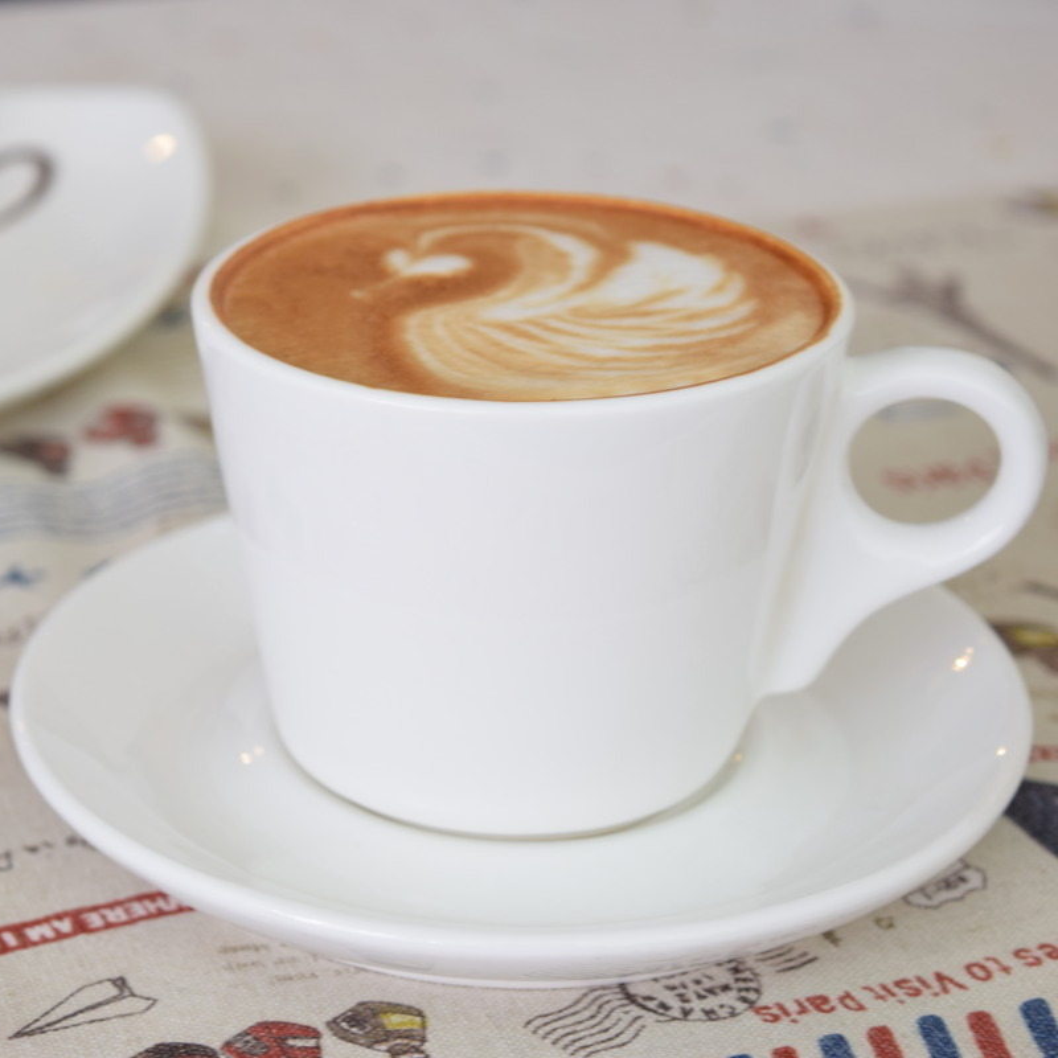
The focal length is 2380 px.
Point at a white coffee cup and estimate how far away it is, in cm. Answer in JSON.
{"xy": [574, 570], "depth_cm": 33.3}
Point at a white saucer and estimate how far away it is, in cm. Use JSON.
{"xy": [504, 907], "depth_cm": 33.6}
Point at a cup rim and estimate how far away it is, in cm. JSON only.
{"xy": [519, 407], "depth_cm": 31.9}
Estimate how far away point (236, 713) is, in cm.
38.6
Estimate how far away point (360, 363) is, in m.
0.342
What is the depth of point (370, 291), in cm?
36.7
